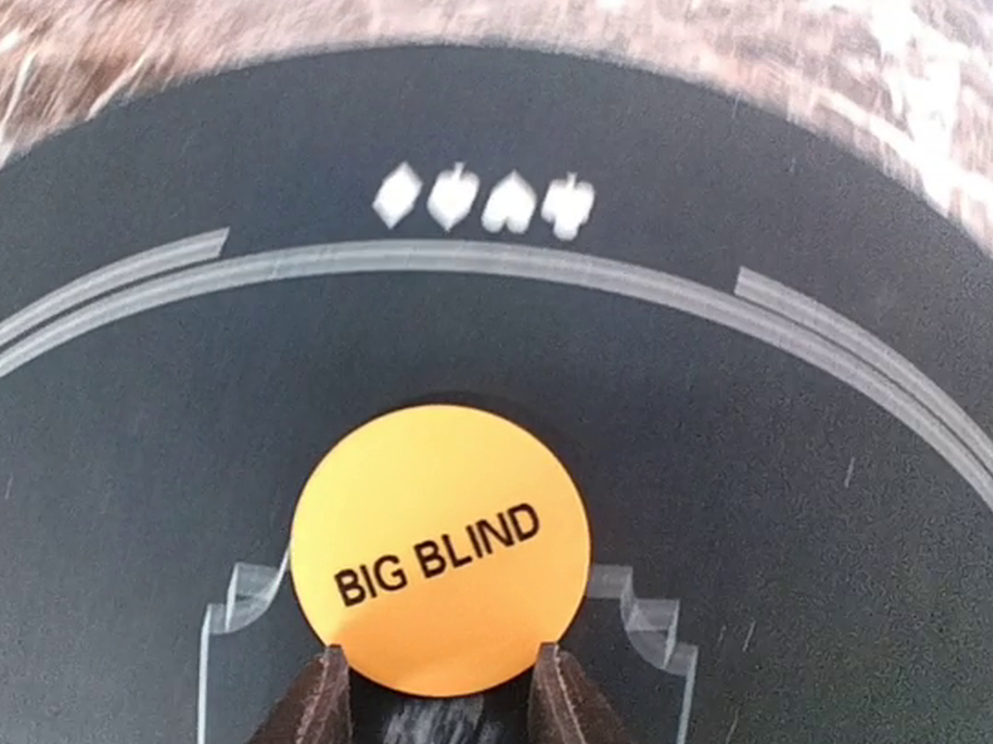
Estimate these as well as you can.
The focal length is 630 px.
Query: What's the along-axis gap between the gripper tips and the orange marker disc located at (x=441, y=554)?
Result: In the gripper's forward direction, the gap from the tips to the orange marker disc located at (x=441, y=554) measures 1.1 centimetres.
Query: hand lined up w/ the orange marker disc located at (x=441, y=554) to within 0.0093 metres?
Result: nope
